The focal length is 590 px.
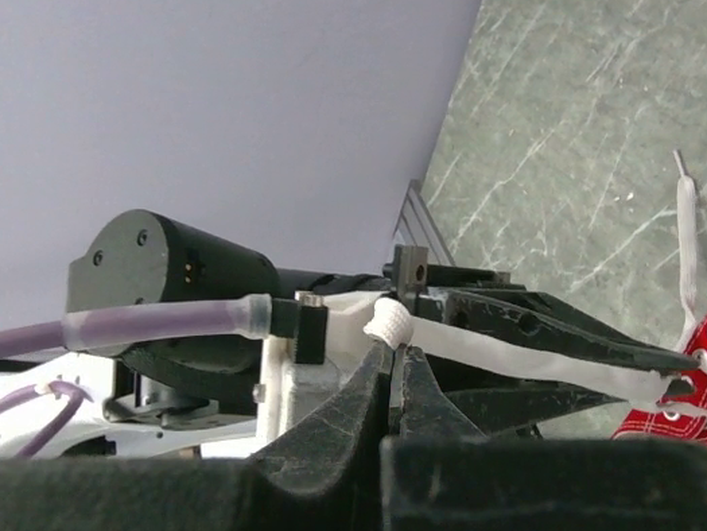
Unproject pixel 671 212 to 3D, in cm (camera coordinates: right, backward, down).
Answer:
(20.2, -35.0, -3.4)

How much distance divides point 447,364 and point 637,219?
0.816 ft

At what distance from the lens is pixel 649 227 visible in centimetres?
36.8

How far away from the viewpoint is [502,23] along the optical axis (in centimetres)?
55.5

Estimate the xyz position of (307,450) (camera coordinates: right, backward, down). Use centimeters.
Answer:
(-0.6, -7.8, 2.5)

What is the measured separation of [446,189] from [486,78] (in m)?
0.135

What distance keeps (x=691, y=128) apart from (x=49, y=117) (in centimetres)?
58.1

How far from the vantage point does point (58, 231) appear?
0.704 meters

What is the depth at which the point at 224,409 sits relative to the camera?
11.58 inches

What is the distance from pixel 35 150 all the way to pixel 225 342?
50.7 cm

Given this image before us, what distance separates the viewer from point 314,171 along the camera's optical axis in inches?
28.28

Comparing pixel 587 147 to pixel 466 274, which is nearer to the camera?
pixel 466 274

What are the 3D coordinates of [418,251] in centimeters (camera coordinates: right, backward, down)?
(2.4, -21.0, -0.5)

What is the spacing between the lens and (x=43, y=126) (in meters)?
0.623

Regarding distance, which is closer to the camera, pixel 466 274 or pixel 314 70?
pixel 466 274

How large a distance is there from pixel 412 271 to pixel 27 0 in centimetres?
50.9

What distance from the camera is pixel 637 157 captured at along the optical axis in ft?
1.249

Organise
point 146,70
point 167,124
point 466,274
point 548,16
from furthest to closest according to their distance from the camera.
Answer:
point 167,124 > point 146,70 > point 548,16 > point 466,274

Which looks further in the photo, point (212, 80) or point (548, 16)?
point (212, 80)

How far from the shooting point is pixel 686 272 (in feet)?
1.105

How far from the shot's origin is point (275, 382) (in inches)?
6.27

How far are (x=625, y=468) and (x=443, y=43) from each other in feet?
2.185

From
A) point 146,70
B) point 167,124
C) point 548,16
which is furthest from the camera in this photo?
point 167,124
